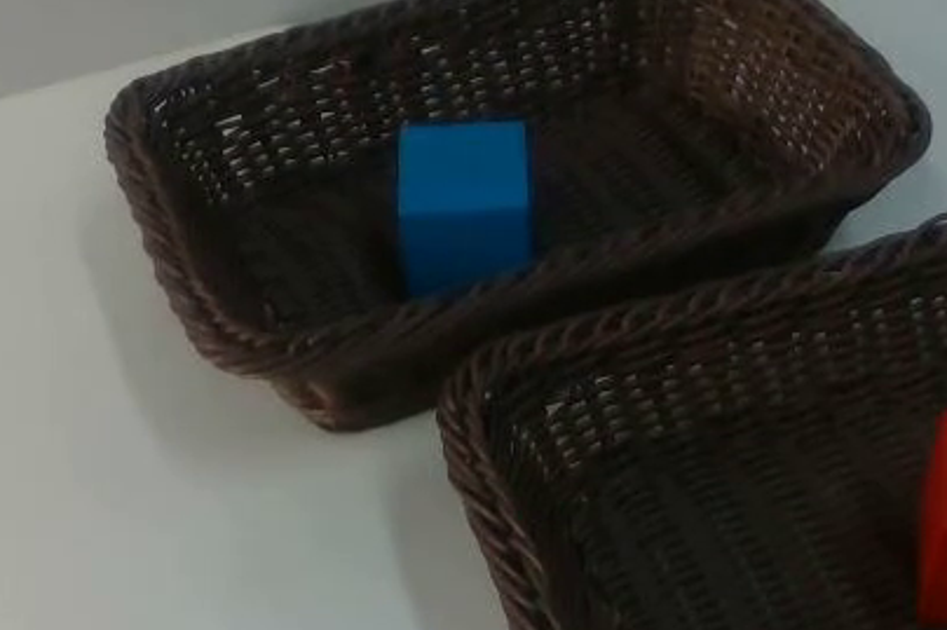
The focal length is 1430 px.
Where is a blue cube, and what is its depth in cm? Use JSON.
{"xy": [462, 172], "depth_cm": 54.1}
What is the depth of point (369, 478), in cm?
53.5
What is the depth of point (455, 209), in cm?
53.0
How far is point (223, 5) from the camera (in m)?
0.727
